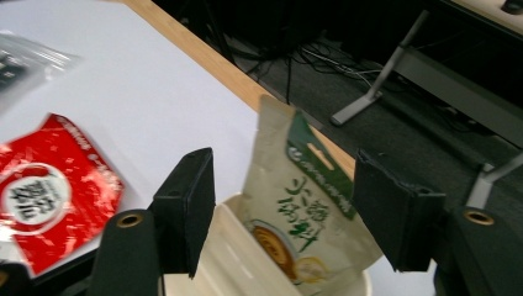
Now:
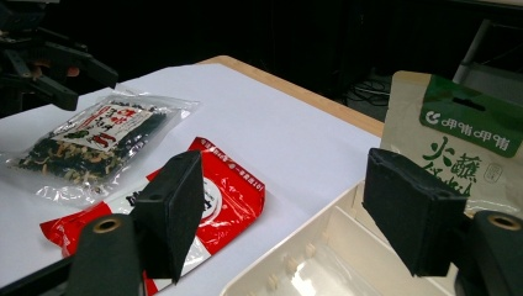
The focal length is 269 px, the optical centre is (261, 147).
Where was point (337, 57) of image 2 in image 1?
[287, 13]
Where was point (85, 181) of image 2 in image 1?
out of view
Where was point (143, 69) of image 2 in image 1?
out of view
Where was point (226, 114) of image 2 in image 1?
[112, 78]
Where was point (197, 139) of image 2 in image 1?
[53, 116]
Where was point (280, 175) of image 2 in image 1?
[155, 170]
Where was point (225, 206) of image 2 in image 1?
[72, 209]
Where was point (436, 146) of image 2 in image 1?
[296, 182]
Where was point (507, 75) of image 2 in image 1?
[433, 65]
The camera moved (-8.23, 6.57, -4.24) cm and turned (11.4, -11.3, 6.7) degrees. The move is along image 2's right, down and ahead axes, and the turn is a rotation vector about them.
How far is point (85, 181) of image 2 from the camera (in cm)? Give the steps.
Match in image 1: out of view, so can't triangulate
Depth by eye ≈ 34.6 cm
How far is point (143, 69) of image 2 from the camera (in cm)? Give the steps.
Match in image 1: out of view, so can't triangulate
Depth by eye ≈ 121.8 cm
